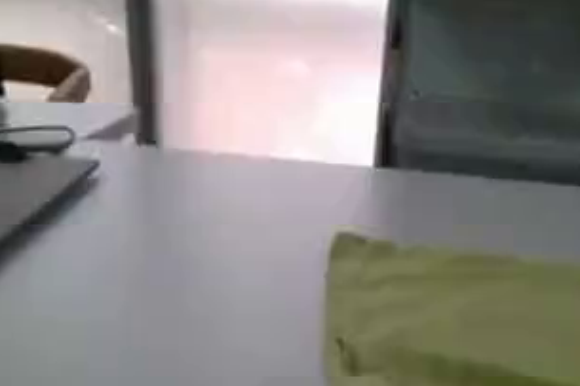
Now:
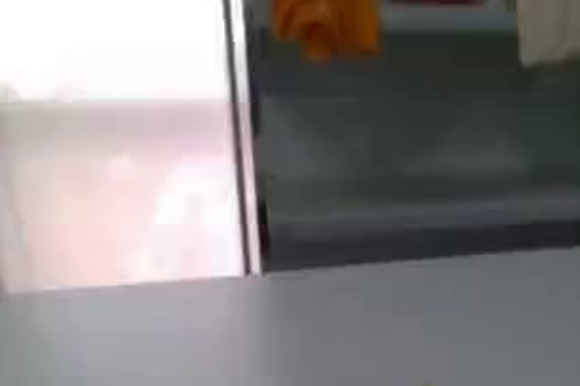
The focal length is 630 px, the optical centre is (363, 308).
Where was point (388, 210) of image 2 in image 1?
[514, 138]
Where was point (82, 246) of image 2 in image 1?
[237, 130]
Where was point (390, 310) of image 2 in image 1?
[452, 211]
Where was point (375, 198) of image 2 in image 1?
[506, 125]
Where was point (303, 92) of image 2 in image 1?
[460, 9]
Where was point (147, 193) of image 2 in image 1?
[300, 89]
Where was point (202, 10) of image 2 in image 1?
out of view
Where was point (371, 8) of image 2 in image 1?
out of view
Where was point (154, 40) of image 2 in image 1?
out of view
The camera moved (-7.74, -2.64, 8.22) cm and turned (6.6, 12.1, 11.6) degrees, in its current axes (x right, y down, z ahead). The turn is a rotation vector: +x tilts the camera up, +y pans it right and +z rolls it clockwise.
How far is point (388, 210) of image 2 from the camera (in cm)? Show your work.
In image 1: (514, 138)
Lens distortion: small
With the camera's turn undone = (514, 138) rotated by (-6.6, -12.1, -11.6) degrees = (349, 204)
Shift in x = 349 - 388 = -39 px
Pixels from centre = 349 - 363 = -14 px
Depth = (focal length * move right - pixels from centre * move ahead) / shift = (630 * (-7.74) - (-14) * 8.22) / (-39) = (-4876.2 - (-115.08)) / (-39) = -4761.12 / (-39) = 122.1 cm
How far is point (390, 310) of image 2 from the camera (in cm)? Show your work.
In image 1: (452, 211)
Lens distortion: small
With the camera's turn undone = (452, 211) rotated by (-6.6, -12.1, -11.6) degrees = (305, 282)
Shift in x = 305 - 390 = -85 px
Pixels from centre = 305 - 363 = -58 px
Depth = (focal length * move right - pixels from centre * move ahead) / shift = (630 * (-7.74) - (-58) * 8.22) / (-85) = (-4876.2 - (-476.76)) / (-85) = -4399.44 / (-85) = 51.8 cm
